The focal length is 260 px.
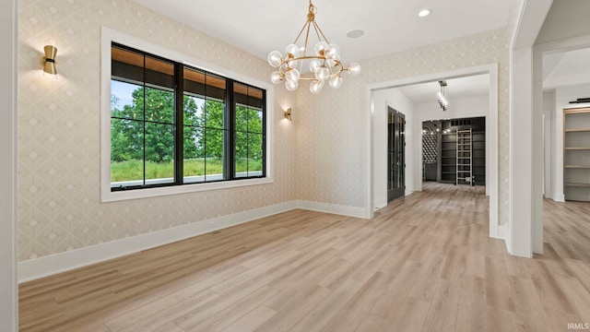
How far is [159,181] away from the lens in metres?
3.57

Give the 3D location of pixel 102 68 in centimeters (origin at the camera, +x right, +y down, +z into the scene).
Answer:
(-216, -109, 293)

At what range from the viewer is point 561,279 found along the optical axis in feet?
7.88

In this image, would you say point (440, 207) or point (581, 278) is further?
point (440, 207)

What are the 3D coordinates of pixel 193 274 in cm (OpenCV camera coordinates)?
(-100, 107, 257)

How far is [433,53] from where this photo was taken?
4.24m

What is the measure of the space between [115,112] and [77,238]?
1470mm

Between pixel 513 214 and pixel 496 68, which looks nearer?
pixel 513 214

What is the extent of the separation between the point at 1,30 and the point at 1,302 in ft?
2.81

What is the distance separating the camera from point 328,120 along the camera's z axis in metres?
5.49

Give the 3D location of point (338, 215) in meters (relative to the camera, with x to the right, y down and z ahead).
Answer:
(0.88, 0.99, 5.22)

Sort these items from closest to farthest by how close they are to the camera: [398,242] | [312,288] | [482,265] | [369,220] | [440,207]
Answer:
[312,288] < [482,265] < [398,242] < [369,220] < [440,207]

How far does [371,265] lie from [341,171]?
8.93 feet

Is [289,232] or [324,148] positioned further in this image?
[324,148]

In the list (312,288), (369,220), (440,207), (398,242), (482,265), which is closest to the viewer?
(312,288)

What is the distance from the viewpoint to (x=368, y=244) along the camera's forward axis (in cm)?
344

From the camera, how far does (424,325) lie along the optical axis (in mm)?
1770

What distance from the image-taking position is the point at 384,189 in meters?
6.48

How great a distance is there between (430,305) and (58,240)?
349 cm

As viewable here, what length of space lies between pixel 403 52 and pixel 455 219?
3.19 metres

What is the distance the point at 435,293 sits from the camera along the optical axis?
7.16ft

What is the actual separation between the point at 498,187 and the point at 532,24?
2.09 meters

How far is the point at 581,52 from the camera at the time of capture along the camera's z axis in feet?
15.8
